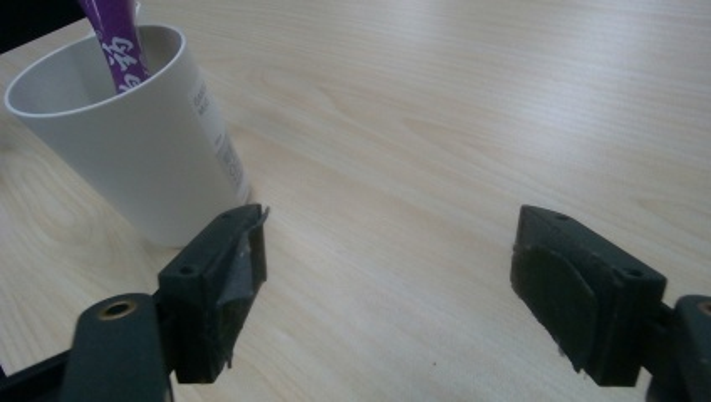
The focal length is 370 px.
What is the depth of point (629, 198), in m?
0.19
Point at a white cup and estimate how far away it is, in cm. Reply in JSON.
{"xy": [141, 139], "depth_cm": 15.3}
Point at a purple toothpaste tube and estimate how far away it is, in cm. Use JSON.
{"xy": [116, 46], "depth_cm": 15.5}
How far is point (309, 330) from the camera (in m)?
0.17
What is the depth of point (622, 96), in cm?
24.9
